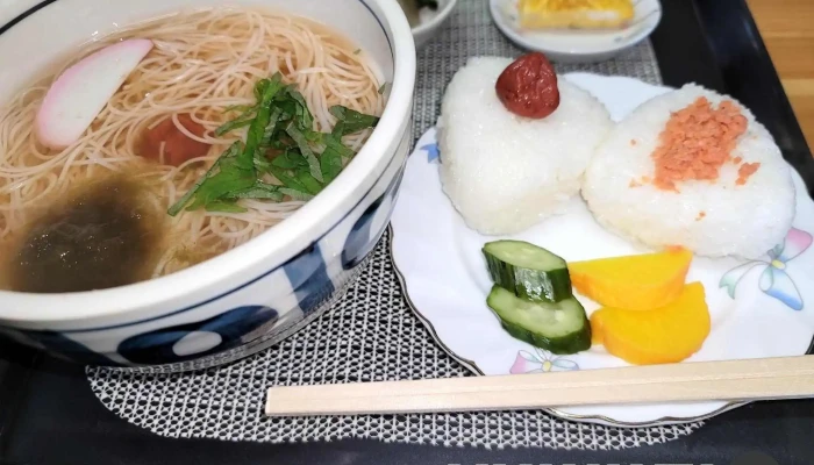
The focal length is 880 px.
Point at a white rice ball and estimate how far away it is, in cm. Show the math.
Location: (694, 199)
Opposite edges: (592, 164), (792, 210)
Span in the image = sqrt((792 - 592)^2 + (210 - 164)^2) = 205 px
Actual span ≈ 7.7 cm
Depth = focal length * actual span / span in the image = 880 * 7.7 / 205 = 33.1 cm
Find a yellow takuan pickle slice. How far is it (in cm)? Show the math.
Location: (633, 279)
Opposite edges: (571, 283), (686, 274)
Span in the image = sqrt((686 - 571)^2 + (283 - 274)^2) = 115 px
Actual span ≈ 4.1 cm
Depth = focal length * actual span / span in the image = 880 * 4.1 / 115 = 31.4 cm
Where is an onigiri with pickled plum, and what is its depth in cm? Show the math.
Location: (513, 150)
Opposite edges: (441, 155), (604, 136)
Span in the image = sqrt((604 - 441)^2 + (155 - 136)^2) = 164 px
Actual span ≈ 6.3 cm
Depth = focal length * actual span / span in the image = 880 * 6.3 / 164 = 33.8 cm
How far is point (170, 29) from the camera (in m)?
0.33
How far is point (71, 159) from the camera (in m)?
0.30
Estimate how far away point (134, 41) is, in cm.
32.2
